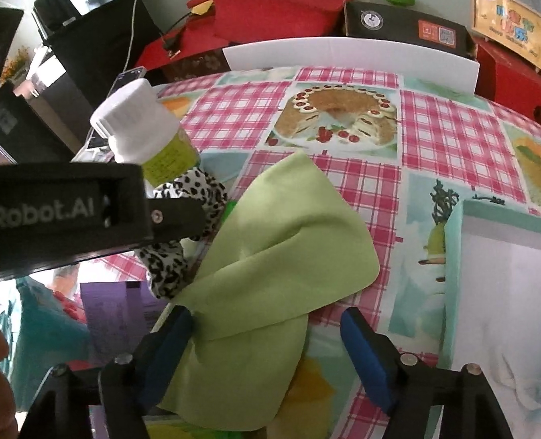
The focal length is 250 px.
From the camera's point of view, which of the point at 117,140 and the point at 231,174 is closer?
the point at 117,140

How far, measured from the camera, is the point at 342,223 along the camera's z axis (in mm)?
120

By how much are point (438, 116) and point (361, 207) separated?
0.145m

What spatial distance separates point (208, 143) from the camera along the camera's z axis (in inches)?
9.37

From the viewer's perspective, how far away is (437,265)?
12.0 centimetres

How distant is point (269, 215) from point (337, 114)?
0.488ft

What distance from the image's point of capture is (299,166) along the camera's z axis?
0.133 meters

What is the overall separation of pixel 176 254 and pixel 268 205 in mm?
57

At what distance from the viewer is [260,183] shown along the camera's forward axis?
0.136m

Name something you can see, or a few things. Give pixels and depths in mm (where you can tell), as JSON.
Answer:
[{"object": "white box", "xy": [516, 281]}, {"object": "green cloth", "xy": [279, 249], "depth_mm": 115}, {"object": "purple card", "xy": [114, 313], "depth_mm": 117}]

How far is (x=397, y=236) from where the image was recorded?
13.7cm

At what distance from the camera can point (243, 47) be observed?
0.339 metres

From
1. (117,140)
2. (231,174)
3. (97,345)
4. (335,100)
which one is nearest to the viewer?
(97,345)

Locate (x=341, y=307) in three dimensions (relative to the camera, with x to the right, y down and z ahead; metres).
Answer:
(0.039, 0.047, 0.123)

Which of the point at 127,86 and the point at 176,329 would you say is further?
the point at 127,86

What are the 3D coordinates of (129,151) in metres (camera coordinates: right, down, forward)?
(-0.098, -0.050, 0.149)

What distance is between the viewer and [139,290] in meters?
0.133

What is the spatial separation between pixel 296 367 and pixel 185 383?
5.7cm
